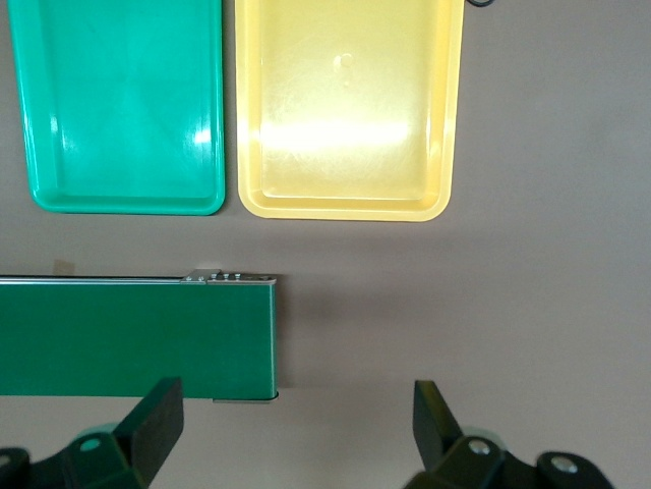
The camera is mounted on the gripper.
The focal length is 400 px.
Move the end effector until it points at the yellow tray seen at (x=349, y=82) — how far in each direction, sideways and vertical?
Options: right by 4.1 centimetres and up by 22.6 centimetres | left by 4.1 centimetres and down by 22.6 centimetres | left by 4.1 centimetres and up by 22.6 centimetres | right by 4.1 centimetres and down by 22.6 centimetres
right by 4.1 centimetres and up by 22.6 centimetres
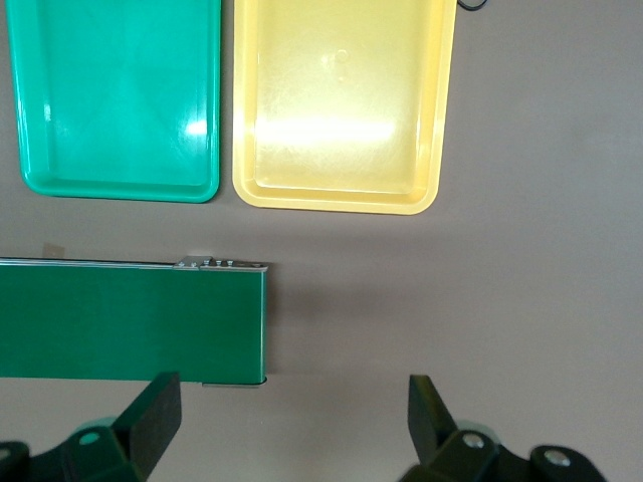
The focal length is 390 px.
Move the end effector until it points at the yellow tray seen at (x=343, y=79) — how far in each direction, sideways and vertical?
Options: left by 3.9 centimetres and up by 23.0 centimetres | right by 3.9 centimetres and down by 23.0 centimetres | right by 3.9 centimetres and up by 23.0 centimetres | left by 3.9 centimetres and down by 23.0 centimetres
right by 3.9 centimetres and up by 23.0 centimetres
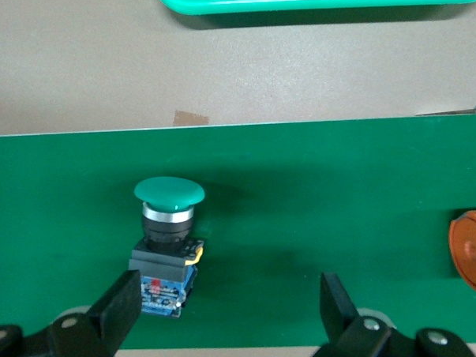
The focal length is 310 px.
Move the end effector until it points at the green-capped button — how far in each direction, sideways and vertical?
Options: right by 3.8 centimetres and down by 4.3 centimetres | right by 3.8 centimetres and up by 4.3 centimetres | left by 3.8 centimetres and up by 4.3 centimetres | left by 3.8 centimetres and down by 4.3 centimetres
left by 3.8 centimetres and up by 4.3 centimetres
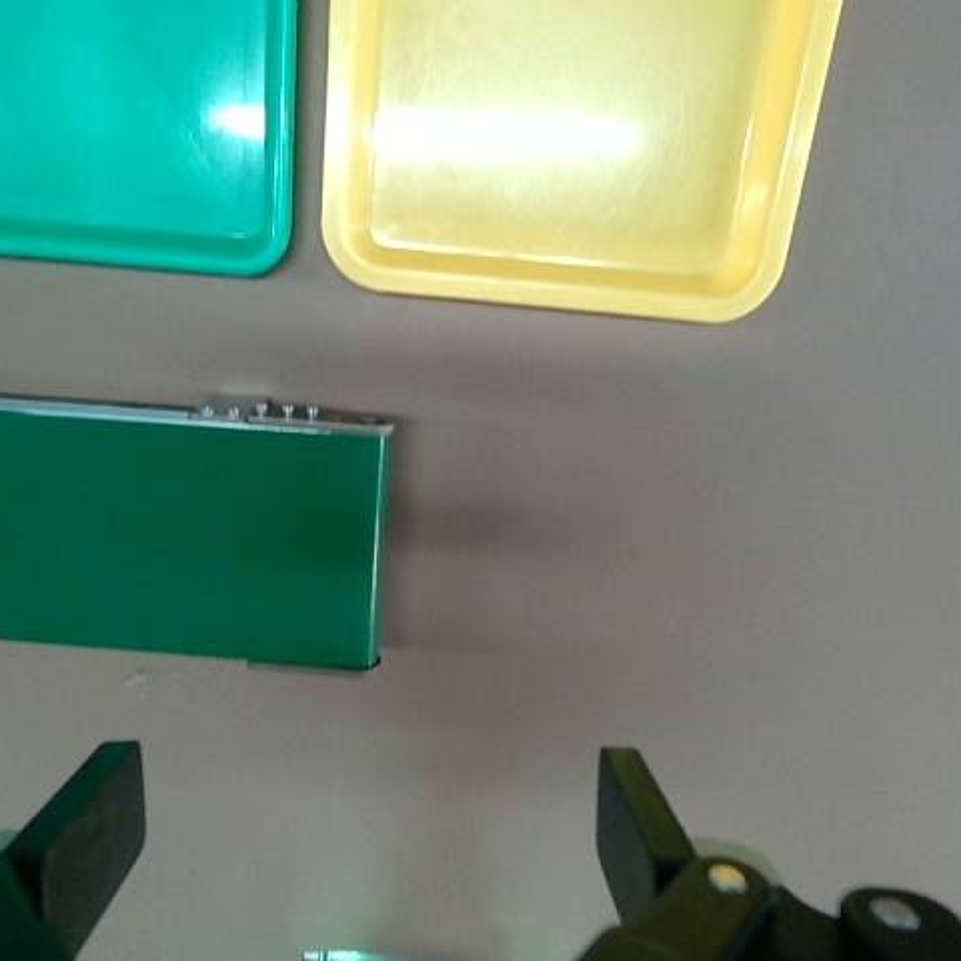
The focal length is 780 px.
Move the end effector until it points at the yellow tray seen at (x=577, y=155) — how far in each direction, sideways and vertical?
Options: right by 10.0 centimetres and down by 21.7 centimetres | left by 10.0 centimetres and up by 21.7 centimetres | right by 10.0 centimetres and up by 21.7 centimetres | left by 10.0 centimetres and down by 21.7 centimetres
right by 10.0 centimetres and up by 21.7 centimetres
